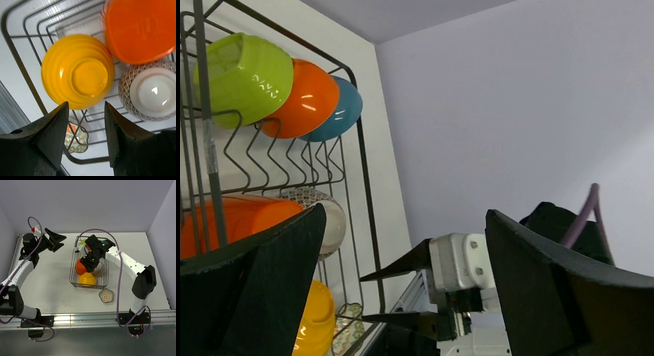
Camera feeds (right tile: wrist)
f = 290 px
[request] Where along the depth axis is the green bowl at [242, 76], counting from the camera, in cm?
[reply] 28.3 cm
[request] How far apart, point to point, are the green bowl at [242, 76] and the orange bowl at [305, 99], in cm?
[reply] 7.3 cm
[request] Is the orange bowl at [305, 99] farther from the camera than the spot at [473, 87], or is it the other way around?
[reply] The spot at [473, 87]
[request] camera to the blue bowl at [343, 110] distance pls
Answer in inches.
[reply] 16.1 in
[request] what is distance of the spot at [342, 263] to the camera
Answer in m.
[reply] 0.566 m
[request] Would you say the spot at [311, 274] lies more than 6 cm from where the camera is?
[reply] Yes
